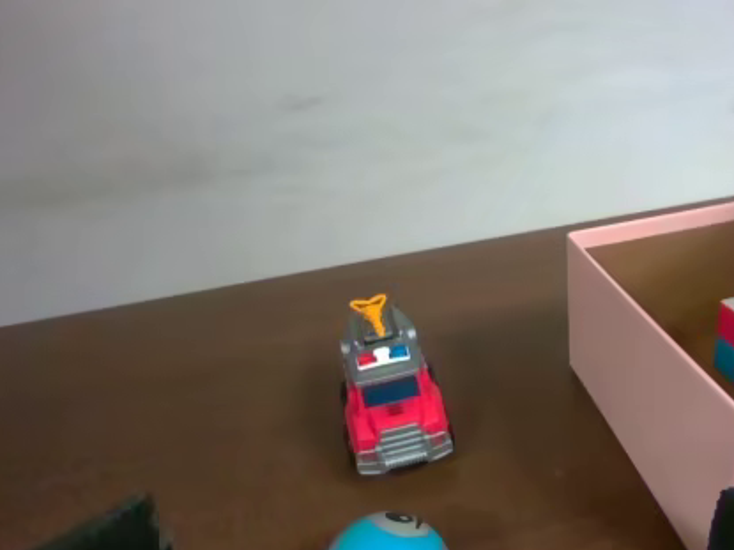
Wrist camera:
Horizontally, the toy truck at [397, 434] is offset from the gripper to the left.
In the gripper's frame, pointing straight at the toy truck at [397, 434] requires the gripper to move down.
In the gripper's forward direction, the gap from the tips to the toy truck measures 7.6 inches.
